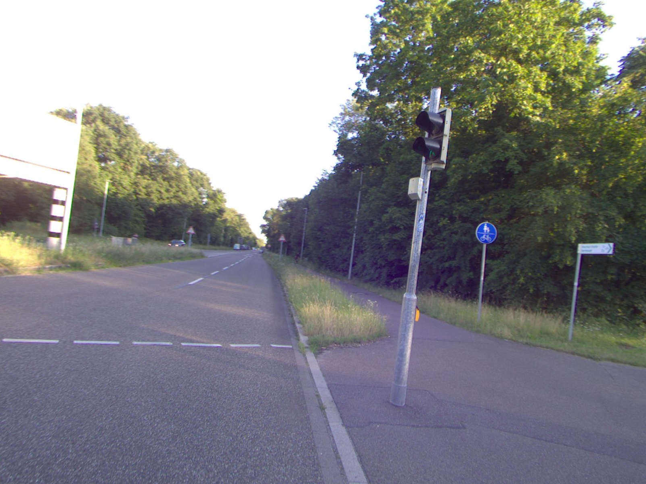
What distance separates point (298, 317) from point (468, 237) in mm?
12537

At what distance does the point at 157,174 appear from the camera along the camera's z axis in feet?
263

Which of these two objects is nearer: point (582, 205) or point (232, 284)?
point (582, 205)

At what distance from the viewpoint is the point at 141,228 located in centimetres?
7273

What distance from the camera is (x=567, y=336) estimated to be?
35.1 ft

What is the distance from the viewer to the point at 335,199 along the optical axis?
34.5 meters

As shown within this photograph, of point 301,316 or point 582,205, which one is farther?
point 582,205

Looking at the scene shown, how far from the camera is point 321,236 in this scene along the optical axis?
143 ft

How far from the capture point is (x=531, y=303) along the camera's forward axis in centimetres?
1613

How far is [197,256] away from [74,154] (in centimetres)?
2433

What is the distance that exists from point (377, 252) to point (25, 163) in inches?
679

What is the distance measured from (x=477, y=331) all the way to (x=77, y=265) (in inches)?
485

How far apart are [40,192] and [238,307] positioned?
5228 cm

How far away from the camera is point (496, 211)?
18610mm

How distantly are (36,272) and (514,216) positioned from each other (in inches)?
776

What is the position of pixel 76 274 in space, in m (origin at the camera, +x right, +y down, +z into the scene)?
(-7.43, 0.94, 12.09)

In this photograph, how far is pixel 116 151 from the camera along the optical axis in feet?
232

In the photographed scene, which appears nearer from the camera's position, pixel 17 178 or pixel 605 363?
pixel 605 363

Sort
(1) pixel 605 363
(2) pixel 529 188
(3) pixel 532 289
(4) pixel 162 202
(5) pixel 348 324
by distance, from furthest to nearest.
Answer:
(4) pixel 162 202
(2) pixel 529 188
(3) pixel 532 289
(1) pixel 605 363
(5) pixel 348 324

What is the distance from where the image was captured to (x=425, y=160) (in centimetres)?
446

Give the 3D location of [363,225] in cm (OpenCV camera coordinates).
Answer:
(268, -104, 2626)

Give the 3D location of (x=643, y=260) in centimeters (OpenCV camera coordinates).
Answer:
(1096, 61, 1347)

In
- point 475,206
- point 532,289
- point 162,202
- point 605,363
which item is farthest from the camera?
point 162,202
